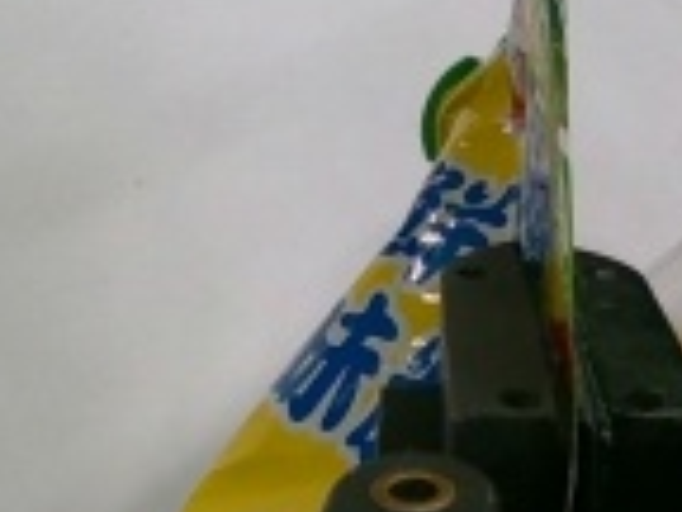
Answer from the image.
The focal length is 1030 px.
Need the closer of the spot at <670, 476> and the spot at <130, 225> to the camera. The spot at <670, 476>
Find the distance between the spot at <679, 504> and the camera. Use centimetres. About 7.8 cm
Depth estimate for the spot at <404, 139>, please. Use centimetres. About 33.0 cm
